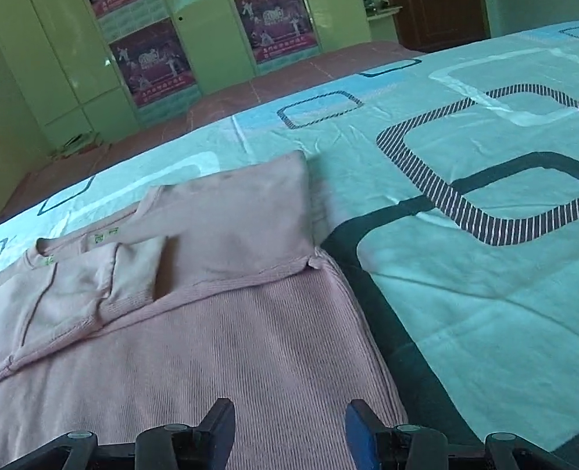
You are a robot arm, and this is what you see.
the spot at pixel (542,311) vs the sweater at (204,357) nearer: spot at pixel (542,311)
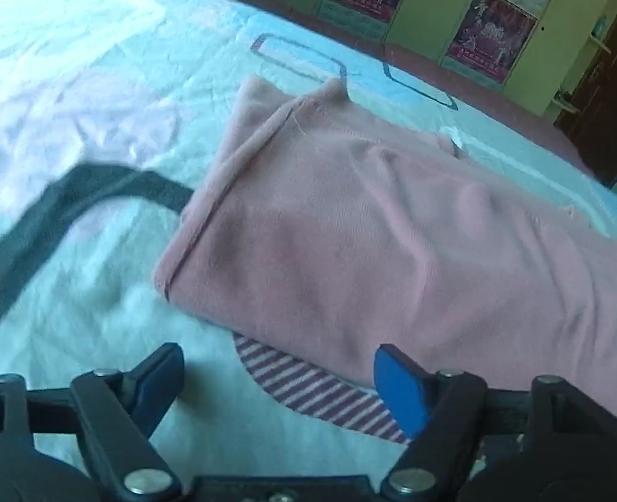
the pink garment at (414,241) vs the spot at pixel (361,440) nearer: spot at pixel (361,440)
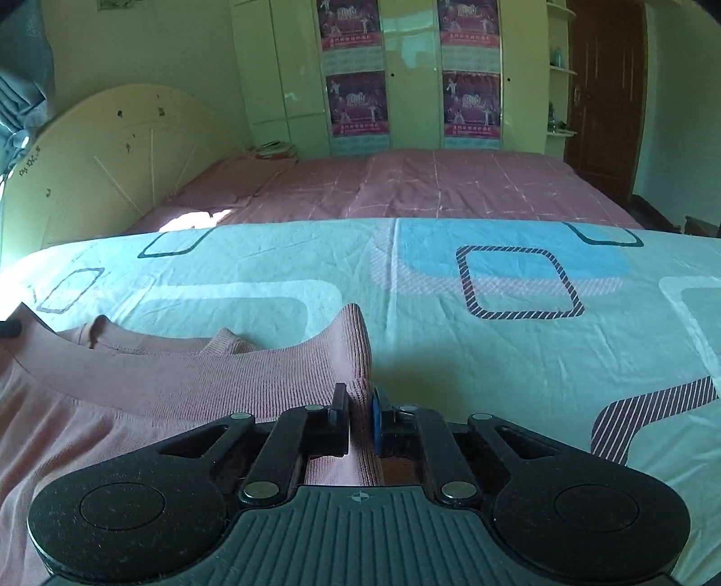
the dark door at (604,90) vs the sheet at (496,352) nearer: sheet
